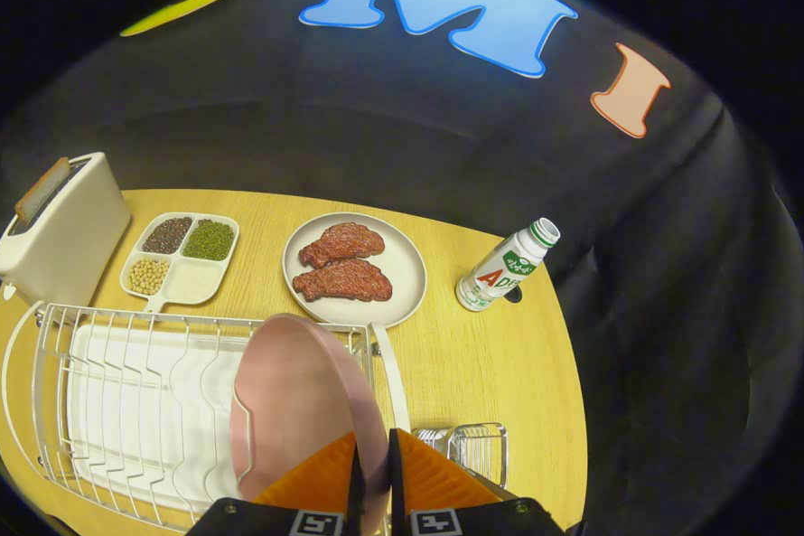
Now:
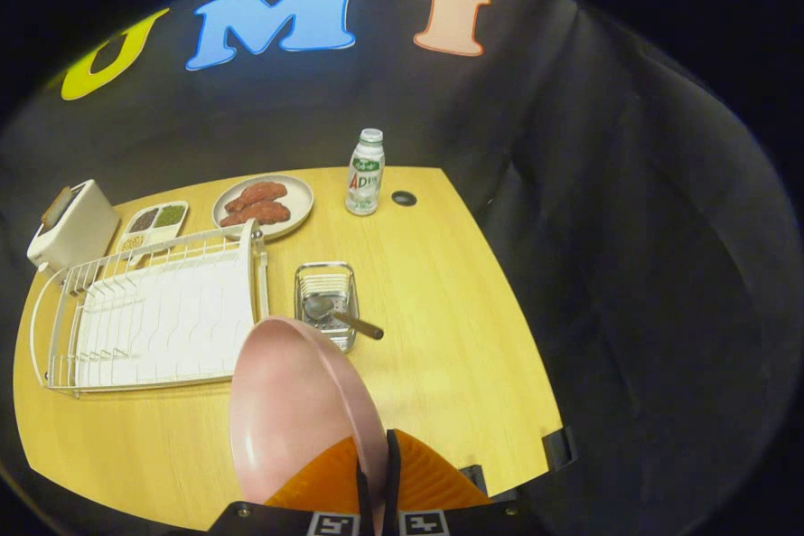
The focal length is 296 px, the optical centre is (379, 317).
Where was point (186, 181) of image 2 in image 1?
[238, 184]
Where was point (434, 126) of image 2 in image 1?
[558, 201]
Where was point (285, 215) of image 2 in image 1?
[386, 292]
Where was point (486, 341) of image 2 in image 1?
[560, 470]
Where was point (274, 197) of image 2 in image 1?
[367, 254]
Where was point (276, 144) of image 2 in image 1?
[379, 170]
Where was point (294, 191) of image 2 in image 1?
[395, 252]
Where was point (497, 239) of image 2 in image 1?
hidden
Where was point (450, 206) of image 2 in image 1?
[548, 307]
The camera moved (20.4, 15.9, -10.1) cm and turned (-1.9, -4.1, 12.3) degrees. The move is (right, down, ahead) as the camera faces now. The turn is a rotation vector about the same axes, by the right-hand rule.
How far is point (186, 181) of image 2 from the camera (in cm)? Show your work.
Same point in image 1: (238, 184)
Lens distortion: too large to triangulate
Estimated depth: about 55.0 cm
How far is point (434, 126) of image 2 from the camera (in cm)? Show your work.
Same point in image 1: (558, 201)
Lens distortion: too large to triangulate
Estimated depth: about 57.5 cm
